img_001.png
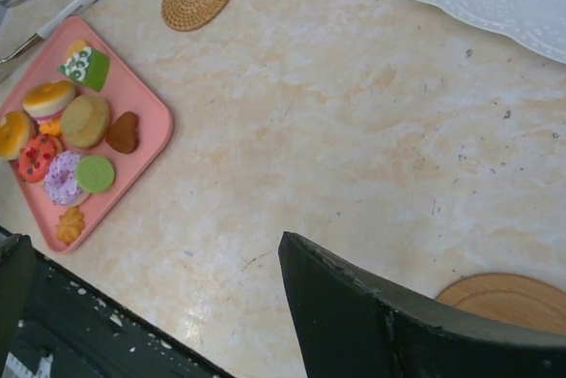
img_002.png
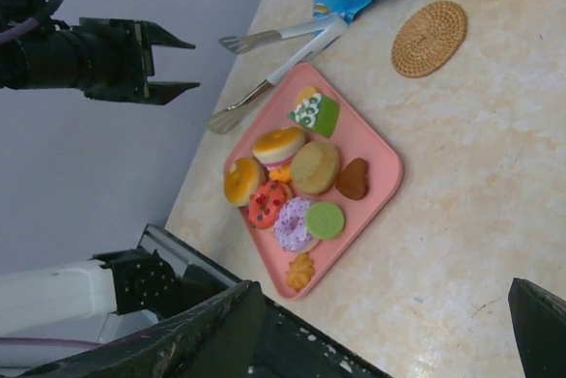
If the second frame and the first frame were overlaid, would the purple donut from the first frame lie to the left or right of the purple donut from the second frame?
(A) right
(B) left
B
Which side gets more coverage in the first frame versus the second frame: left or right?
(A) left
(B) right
B
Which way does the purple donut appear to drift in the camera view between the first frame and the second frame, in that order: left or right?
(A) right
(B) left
A
